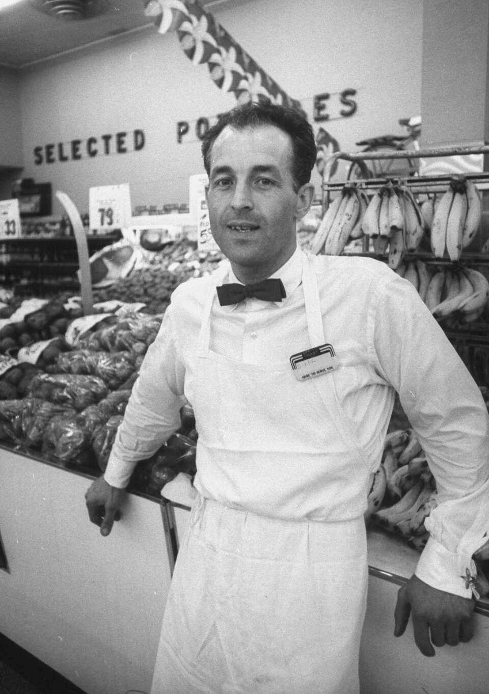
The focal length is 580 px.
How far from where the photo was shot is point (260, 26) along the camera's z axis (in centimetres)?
812

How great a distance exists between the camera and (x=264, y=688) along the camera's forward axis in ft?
4.37

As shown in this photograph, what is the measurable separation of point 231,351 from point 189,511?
59cm

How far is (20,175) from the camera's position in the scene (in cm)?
1226

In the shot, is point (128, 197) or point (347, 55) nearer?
point (128, 197)

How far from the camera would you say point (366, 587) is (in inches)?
52.4

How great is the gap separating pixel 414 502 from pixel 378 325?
2.08ft

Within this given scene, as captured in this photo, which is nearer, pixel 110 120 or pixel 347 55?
pixel 347 55

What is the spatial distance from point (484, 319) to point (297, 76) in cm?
660

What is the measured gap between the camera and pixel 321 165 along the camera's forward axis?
6039 mm

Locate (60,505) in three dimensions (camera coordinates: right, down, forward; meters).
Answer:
(-0.69, 0.59, 2.17)

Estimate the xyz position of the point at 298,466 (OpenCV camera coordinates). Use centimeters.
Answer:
(12, 27, 129)

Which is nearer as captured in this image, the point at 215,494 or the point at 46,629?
the point at 215,494

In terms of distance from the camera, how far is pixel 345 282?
4.33 feet

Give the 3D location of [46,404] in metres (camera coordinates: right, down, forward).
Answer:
(-0.85, 0.25, 2.48)

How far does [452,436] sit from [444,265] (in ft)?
4.65

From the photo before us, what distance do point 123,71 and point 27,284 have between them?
4.78 m

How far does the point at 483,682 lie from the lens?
1.30m

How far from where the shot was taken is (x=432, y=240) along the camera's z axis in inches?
88.0

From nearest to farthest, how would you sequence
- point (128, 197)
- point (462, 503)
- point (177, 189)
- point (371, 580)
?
1. point (462, 503)
2. point (371, 580)
3. point (128, 197)
4. point (177, 189)

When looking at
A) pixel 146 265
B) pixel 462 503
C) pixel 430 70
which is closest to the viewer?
pixel 462 503

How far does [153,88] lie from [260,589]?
964 centimetres

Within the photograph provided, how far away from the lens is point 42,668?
245cm
